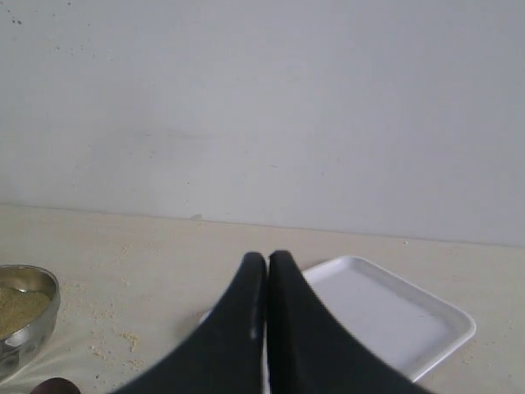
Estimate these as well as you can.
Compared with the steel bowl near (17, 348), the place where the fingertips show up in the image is higher.
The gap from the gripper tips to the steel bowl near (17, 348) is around 34.9 cm.
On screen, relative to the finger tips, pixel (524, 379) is lower.
